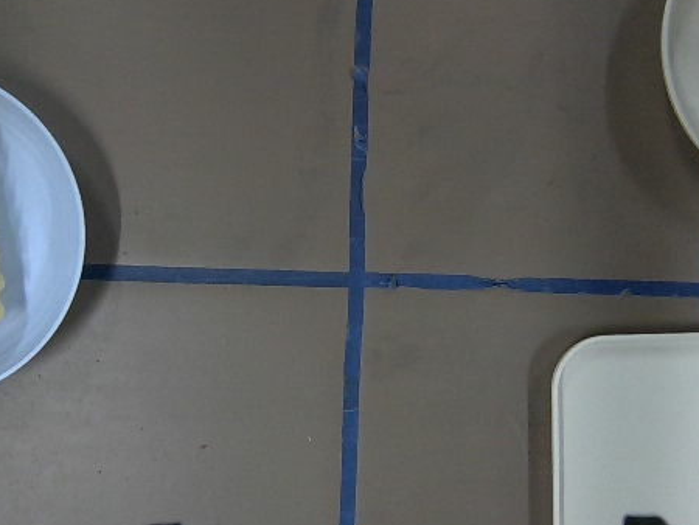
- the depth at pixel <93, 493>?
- approx. 46.1 centimeters
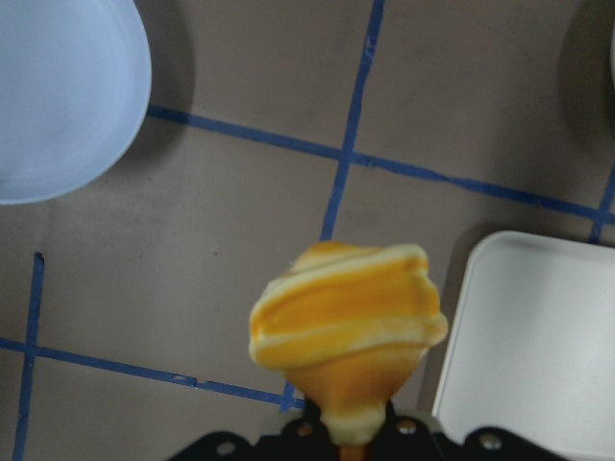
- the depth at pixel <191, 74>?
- approx. 37.3 centimeters
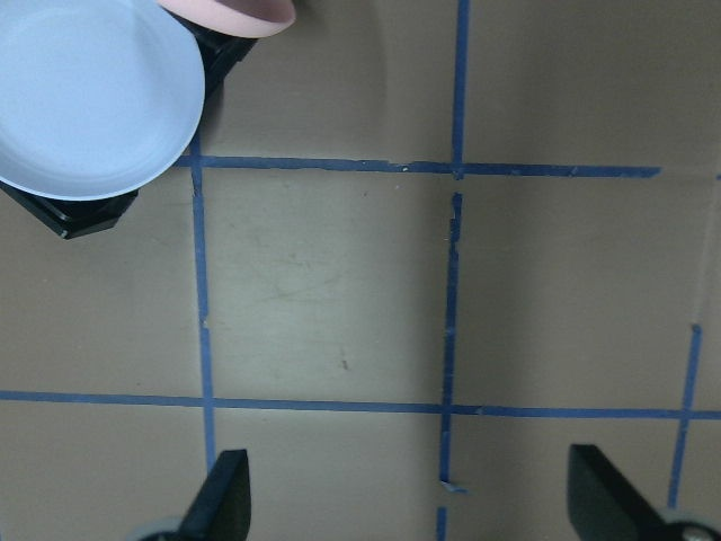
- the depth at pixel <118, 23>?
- approx. 44.5 centimeters
